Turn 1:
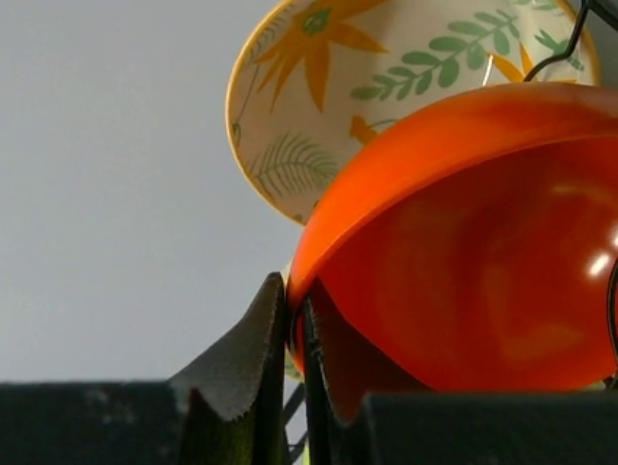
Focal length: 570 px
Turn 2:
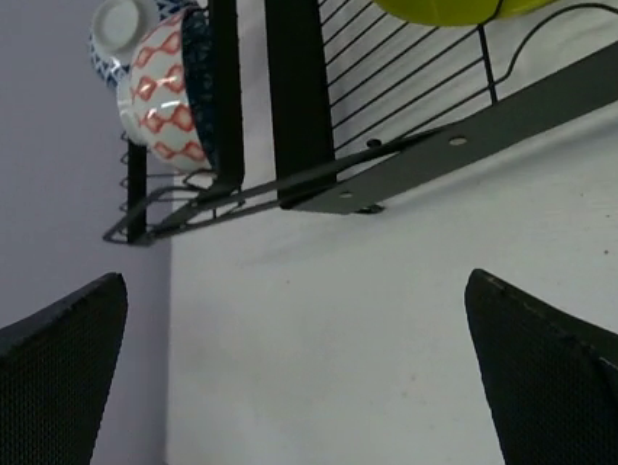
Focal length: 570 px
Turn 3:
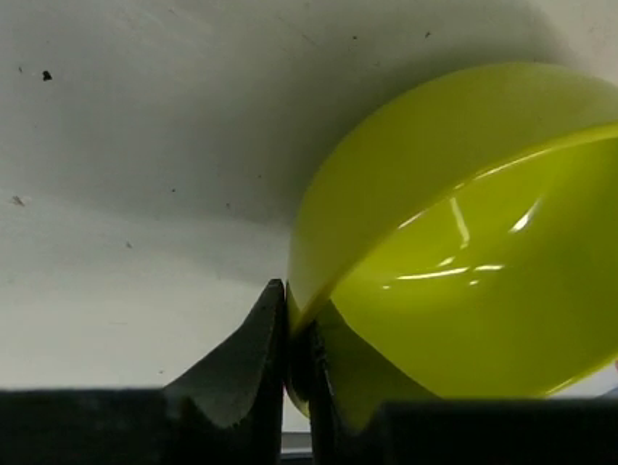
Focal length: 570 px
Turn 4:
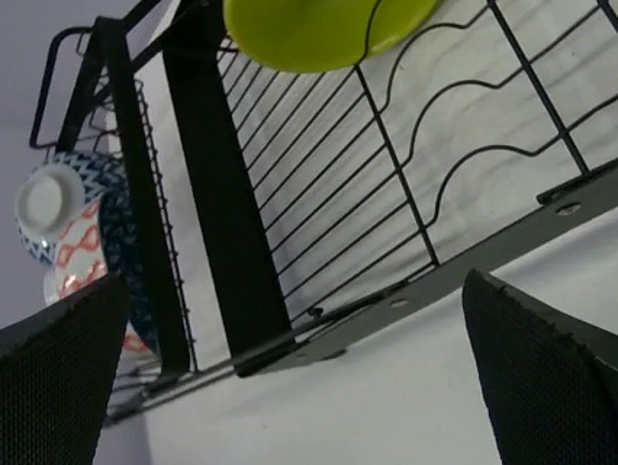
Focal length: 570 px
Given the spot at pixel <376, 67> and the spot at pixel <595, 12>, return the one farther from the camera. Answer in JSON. {"result": "spot at pixel <376, 67>"}
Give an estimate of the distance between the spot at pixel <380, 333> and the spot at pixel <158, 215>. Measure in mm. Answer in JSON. {"result_mm": 154}
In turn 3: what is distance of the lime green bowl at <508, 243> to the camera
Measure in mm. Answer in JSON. {"result_mm": 192}
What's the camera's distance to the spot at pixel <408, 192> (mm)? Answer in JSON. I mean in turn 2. {"result_mm": 377}
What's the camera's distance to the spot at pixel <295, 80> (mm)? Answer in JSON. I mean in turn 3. {"result_mm": 125}
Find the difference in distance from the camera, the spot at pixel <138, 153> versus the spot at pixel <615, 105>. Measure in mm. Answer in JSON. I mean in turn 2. {"result_mm": 253}
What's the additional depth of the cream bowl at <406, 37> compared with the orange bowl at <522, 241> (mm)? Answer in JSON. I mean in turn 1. {"result_mm": 31}
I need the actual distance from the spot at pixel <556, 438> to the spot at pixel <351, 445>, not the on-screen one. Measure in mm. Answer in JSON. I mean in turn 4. {"result_mm": 303}
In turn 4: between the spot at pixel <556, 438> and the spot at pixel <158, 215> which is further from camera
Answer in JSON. {"result": "spot at pixel <158, 215>"}
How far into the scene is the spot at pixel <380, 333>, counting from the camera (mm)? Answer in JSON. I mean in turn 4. {"result_mm": 354}
